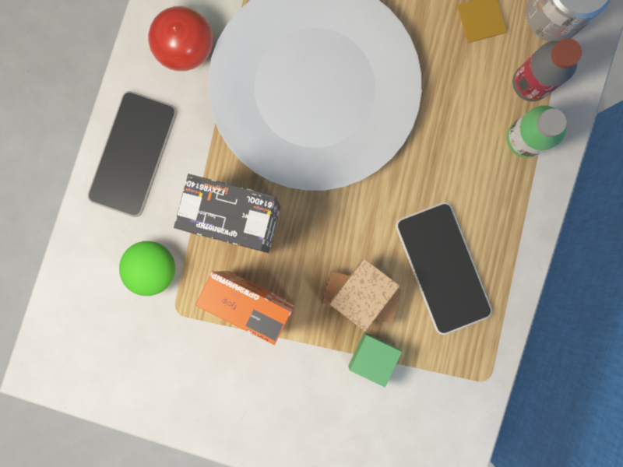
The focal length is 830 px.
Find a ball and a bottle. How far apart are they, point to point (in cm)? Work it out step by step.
Ball: at (146, 268), depth ≈ 96.8 cm
Bottle: at (547, 69), depth ≈ 92.6 cm
Gap across the image ≈ 50.6 cm
Depth gap = 96.8 − 92.6 = 4.2 cm
Straight-line distance = √(gap across the image² + depth gap²) = √(50.6² + 4.2²) = 50.8 cm
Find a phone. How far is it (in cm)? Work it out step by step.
Position in the image: (131, 154)
Opposite edges: (112, 209), (151, 98)
Size in pixels = √((151 − 112)² + (209 − 98)²) = 118 px
True size ≈ 14.6 cm
Distance = focal length × true size / size in pixels = 830 × 14.6 / 118 = 102.7 cm
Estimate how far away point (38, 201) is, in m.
1.77
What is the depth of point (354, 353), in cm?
101.7
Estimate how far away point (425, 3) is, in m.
1.05
